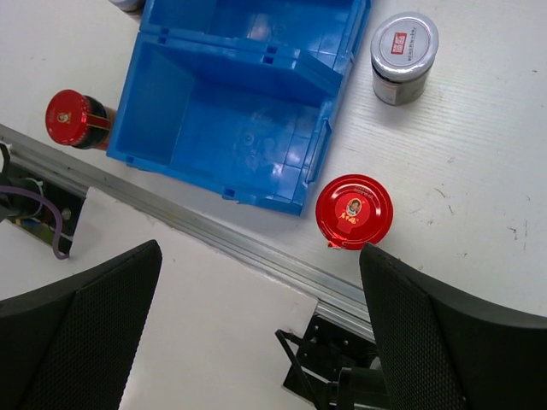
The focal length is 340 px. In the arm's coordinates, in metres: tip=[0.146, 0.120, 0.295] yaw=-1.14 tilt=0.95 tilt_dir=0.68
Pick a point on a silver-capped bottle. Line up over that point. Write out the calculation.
Silver-capped bottle: at (405, 42)
Spot straight below the gripper: (322, 232)
Error right in the picture ≈ 0.071 m
Error up in the picture ≈ 0.178 m
Picture right, in the arm's axes = (cos(yaw), sin(yaw)) = (cos(-1.14), sin(-1.14)) = (0.418, -0.909)
Picture up, in the arm's axes = (-sin(yaw), cos(yaw)) = (0.909, 0.418)
Move = error right × picture right + error up × picture up = 0.071 × (0.418, -0.909) + 0.178 × (0.909, 0.418) = (0.191, 0.010) m
Goal = tip + move = (0.146, 0.120) + (0.191, 0.010) = (0.337, 0.130) m
Length of the move = √(0.191² + 0.010²) = 0.191 m
Already lined up (within 0.02 m)? 0.191 ≥ 0.02, so no
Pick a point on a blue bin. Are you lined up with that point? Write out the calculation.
Blue bin: at (228, 108)
Spot straight below the gripper: (322, 232)
Error right in the picture ≈ -0.158 m
Error up in the picture ≈ 0.165 m
Picture right, in the arm's axes = (cos(yaw), sin(yaw)) = (cos(-1.14), sin(-1.14)) = (0.418, -0.909)
Picture up, in the arm's axes = (-sin(yaw), cos(yaw)) = (0.909, 0.418)
Move = error right × picture right + error up × picture up = -0.158 × (0.418, -0.909) + 0.165 × (0.909, 0.418) = (0.084, 0.213) m
Goal = tip + move = (0.146, 0.120) + (0.084, 0.213) = (0.230, 0.333) m
Length of the move = √(0.084² + 0.213²) = 0.229 m
Lined up (within 0.02 m)? 0.229 ≥ 0.02, so no
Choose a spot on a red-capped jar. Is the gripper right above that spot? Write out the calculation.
Red-capped jar: at (79, 121)
Spot straight below the gripper: (322, 232)
Error right in the picture ≈ -0.282 m
Error up in the picture ≈ 0.121 m
Picture right, in the arm's axes = (cos(yaw), sin(yaw)) = (cos(-1.14), sin(-1.14)) = (0.418, -0.909)
Picture up, in the arm's axes = (-sin(yaw), cos(yaw)) = (0.909, 0.418)
Move = error right × picture right + error up × picture up = -0.282 × (0.418, -0.909) + 0.121 × (0.909, 0.418) = (-0.008, 0.307) m
Goal = tip + move = (0.146, 0.120) + (-0.008, 0.307) = (0.138, 0.427) m
Length of the move = √((-0.008)² + 0.307²) = 0.307 m
Lined up (within 0.02 m)? 0.307 ≥ 0.02, so no
